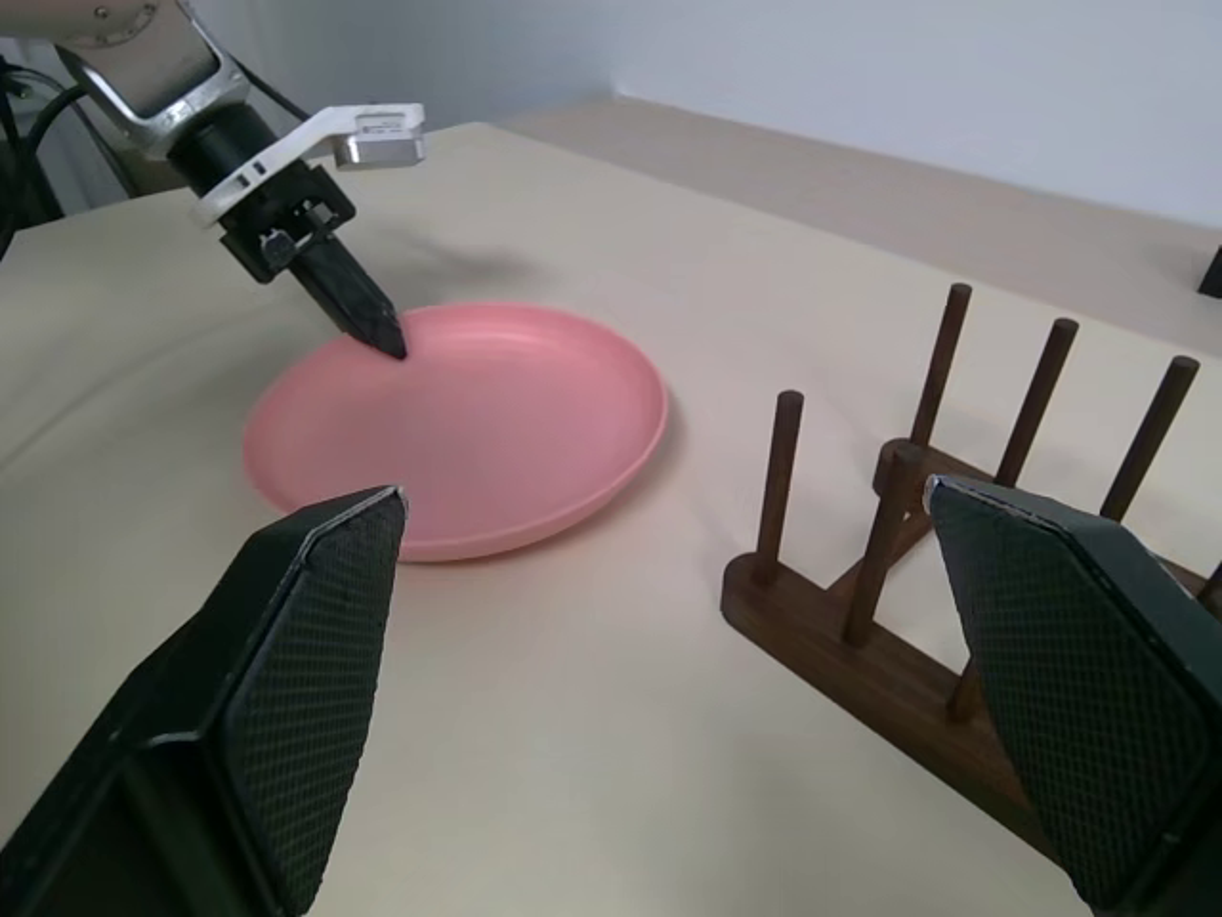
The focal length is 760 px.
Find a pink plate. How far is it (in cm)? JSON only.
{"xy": [520, 415], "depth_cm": 38.6}
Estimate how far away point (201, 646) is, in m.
0.062
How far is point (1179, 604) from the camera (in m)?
0.065
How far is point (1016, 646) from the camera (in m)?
0.080
